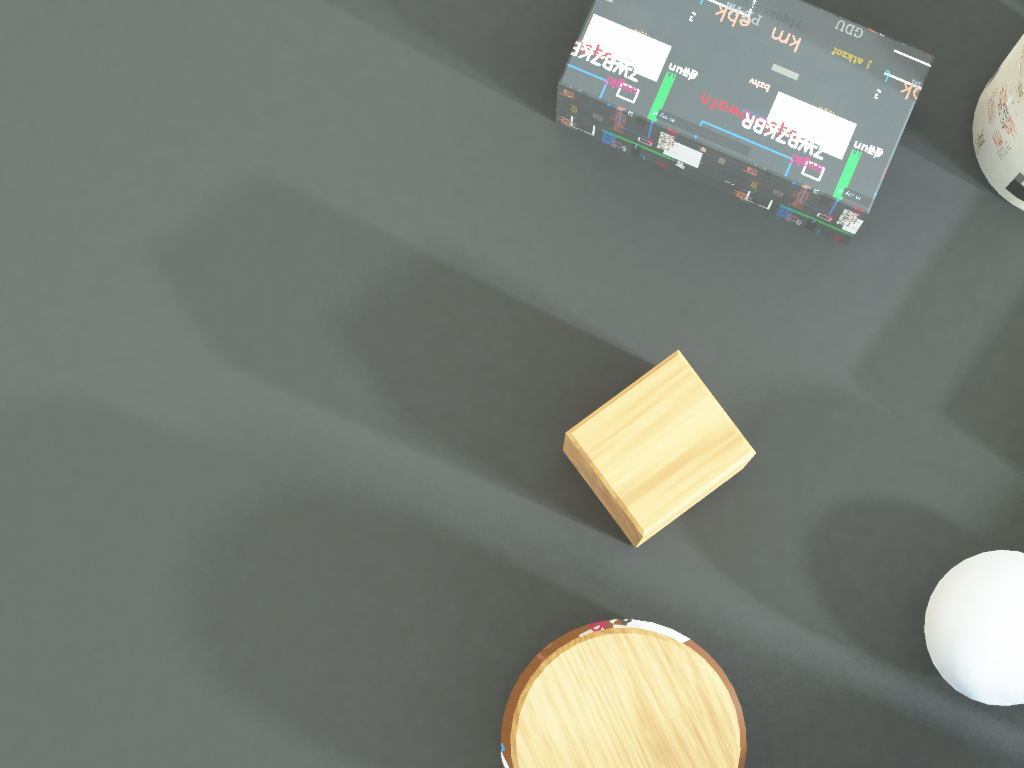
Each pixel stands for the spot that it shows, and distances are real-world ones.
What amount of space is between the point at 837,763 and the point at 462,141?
274 mm

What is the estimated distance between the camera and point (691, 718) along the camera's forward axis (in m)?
1.077

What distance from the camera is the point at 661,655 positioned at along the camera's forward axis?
1079 mm

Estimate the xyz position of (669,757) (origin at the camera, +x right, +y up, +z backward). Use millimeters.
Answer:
(54, -128, -1076)

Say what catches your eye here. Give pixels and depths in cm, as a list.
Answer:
- block [657, 448]: 111.0 cm
- ball [980, 627]: 112.2 cm

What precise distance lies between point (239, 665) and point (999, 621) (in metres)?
0.282

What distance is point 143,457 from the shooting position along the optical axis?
1183 mm

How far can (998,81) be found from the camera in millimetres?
1133

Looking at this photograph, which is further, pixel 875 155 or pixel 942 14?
pixel 942 14

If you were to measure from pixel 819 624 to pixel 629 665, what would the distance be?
123 millimetres

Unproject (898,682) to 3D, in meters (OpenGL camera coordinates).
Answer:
(0.145, -0.112, -1.174)

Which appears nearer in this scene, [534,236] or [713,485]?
[713,485]

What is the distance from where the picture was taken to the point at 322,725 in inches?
46.15

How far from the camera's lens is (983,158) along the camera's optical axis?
1.179 metres

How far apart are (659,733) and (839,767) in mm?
120

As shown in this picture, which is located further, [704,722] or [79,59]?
[79,59]

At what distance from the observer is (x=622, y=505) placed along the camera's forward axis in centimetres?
110.8

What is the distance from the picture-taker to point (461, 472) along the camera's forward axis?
1.183m
